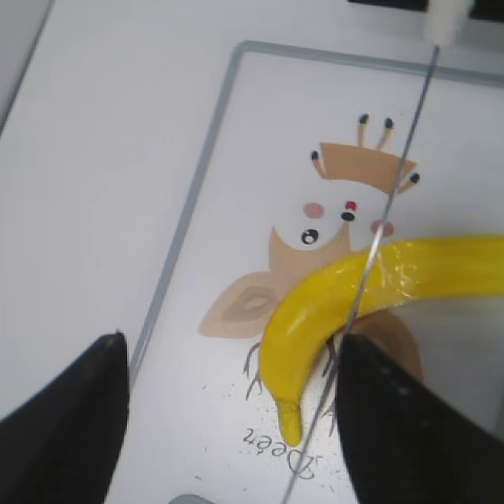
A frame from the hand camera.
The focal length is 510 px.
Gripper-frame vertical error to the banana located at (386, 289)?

5.4 centimetres down

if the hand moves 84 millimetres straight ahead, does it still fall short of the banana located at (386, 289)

yep

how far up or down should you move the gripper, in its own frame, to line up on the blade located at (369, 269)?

4.4 centimetres down

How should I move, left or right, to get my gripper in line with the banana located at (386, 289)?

right

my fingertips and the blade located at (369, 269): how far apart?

18.5 centimetres

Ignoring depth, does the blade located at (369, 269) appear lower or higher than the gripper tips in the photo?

higher

